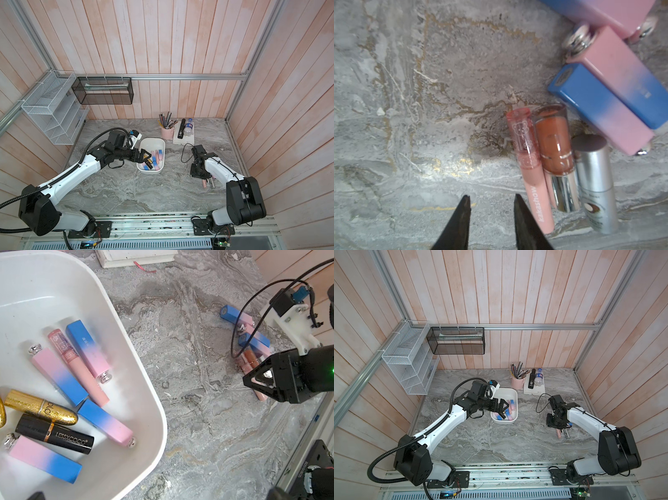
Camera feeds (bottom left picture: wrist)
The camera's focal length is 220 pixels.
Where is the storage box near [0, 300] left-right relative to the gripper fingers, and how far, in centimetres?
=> Left by 18 cm.
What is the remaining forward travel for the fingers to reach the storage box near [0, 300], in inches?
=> 8 in.
